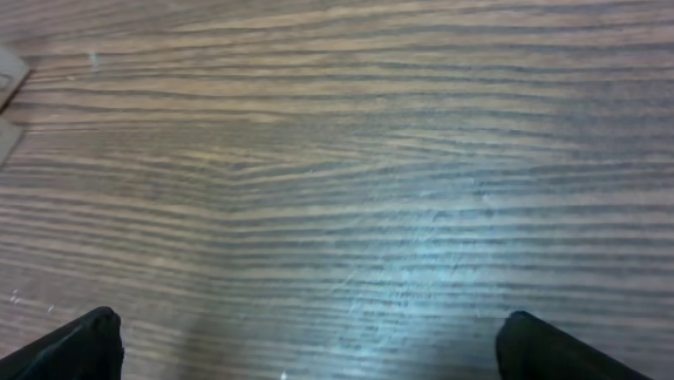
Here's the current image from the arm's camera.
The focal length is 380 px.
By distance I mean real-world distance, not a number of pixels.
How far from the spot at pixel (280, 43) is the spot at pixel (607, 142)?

roughly 12.1 centimetres

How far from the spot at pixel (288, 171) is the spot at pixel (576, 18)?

roughly 10.9 centimetres

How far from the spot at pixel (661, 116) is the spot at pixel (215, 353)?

roughly 14.7 centimetres

